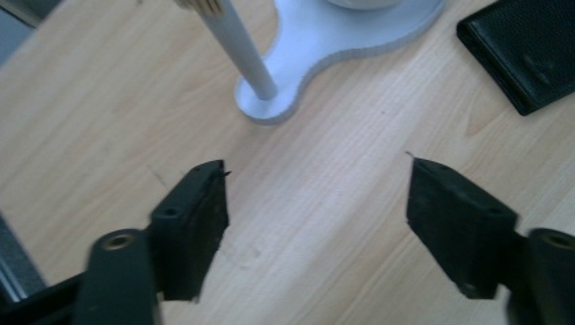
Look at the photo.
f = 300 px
- quick q: the point at (229,259) under 62 centimetres from the cam?
- Yes
- What's the range from the camera to the post at pixel (242,56)?
- ~20.7 centimetres
- If you stretched a string from the point at (537,34) straight to the post at pixel (242,56), how long would it be?
- ~22.8 centimetres
- Of the two, the point at (106,118) and the point at (369,252), which one is farther back?
- The point at (106,118)
- the point at (56,271) or the point at (494,39) nearer to camera
- The point at (494,39)
